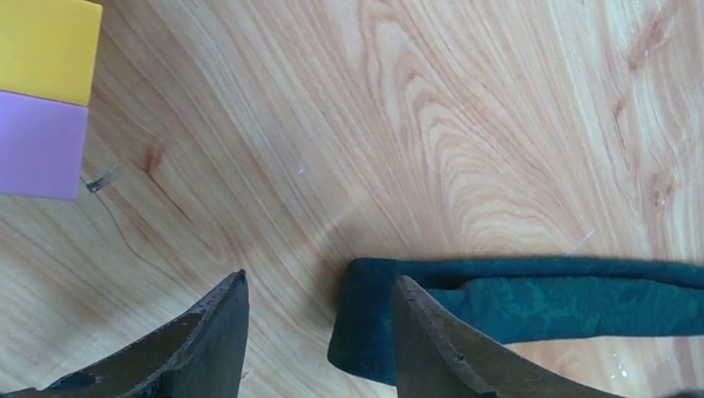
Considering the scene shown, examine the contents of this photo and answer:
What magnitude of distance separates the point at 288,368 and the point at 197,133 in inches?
3.64

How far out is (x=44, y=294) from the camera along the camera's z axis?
13.0 cm

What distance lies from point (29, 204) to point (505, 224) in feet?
0.585

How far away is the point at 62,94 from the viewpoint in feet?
0.306

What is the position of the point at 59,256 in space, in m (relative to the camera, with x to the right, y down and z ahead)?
(-0.078, 0.015, 0.130)

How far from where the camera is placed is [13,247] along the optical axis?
0.405ft

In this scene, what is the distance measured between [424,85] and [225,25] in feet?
0.236

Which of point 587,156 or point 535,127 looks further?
point 587,156

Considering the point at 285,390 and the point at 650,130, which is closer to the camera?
the point at 285,390

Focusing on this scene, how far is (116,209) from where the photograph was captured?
0.443 ft

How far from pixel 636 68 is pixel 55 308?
0.252m

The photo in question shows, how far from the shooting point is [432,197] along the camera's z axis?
0.196 metres

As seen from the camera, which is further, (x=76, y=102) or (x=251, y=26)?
(x=251, y=26)

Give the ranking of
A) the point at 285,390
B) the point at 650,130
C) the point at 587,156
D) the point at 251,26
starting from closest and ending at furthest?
1. the point at 251,26
2. the point at 285,390
3. the point at 587,156
4. the point at 650,130

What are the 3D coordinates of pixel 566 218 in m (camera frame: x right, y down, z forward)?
(0.101, 0.010, 0.246)

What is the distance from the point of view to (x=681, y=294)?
12.04 inches

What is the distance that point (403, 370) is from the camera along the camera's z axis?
12.2 centimetres

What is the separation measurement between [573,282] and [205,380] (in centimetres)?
20.9

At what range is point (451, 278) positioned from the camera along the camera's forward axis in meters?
0.206

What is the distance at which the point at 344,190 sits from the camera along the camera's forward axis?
0.568ft

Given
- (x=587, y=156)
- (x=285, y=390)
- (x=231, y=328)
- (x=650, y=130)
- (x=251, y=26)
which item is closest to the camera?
(x=231, y=328)

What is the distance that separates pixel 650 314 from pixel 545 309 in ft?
0.334

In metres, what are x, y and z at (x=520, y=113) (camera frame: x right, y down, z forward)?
(0.067, -0.034, 0.208)
